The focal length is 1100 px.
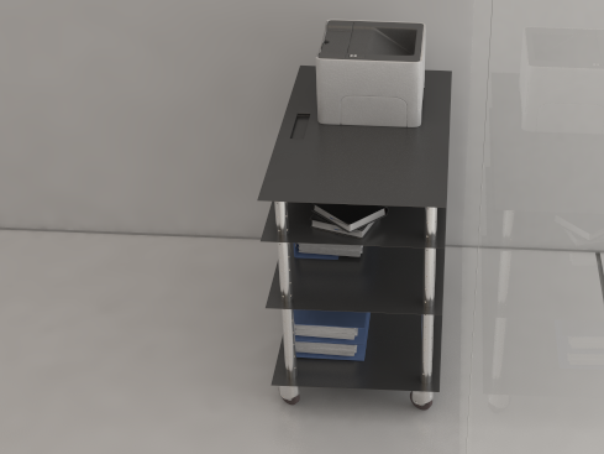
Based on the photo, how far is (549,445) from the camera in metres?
0.69

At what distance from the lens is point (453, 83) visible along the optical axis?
13.9 ft

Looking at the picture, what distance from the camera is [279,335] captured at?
4147 millimetres

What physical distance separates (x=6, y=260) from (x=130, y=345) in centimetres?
83

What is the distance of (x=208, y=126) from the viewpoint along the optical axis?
14.7 feet

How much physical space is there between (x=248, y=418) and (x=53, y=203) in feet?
4.97

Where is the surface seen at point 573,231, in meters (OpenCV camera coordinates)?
(0.15, 0.00, 0.60)

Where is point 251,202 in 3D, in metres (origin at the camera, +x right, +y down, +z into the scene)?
(-0.21, -0.10, 4.64)

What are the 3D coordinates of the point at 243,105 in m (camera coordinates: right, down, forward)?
(-0.22, -0.48, 4.40)

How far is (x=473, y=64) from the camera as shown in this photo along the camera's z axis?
145 inches

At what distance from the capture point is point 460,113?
429 cm

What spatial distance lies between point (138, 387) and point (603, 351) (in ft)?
11.7

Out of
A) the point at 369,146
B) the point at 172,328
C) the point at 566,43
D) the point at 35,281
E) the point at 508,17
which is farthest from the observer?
the point at 35,281

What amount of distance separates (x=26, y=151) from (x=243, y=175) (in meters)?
0.89

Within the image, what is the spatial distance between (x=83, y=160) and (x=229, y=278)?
0.78 m

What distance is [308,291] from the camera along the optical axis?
3598mm

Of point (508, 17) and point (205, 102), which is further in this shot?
point (205, 102)

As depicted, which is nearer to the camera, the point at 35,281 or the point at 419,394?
the point at 419,394

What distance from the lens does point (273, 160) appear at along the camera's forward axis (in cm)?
353

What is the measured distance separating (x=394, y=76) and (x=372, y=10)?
602 millimetres

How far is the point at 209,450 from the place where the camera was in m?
3.64

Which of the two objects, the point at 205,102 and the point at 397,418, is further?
the point at 205,102

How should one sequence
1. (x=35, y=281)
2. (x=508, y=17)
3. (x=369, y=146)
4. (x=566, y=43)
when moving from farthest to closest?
(x=35, y=281), (x=369, y=146), (x=508, y=17), (x=566, y=43)
